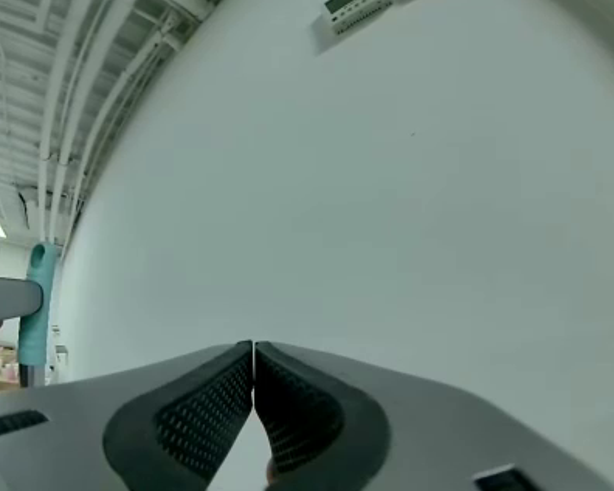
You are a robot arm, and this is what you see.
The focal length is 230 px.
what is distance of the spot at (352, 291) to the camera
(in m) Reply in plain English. The spot at (352, 291) is at a depth of 0.191m.
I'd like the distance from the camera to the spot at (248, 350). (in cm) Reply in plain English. In this image, the depth of the spot at (248, 350) is roughly 9.7cm.
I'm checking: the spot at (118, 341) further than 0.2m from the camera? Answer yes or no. Yes.
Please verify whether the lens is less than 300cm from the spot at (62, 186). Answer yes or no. Yes.
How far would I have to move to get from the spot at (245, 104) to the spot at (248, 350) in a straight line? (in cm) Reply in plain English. distance from the spot at (245, 104) to the spot at (248, 350) is roughly 36.4cm
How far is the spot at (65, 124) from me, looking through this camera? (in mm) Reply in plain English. Seen from the camera, the spot at (65, 124) lies at a depth of 896mm.
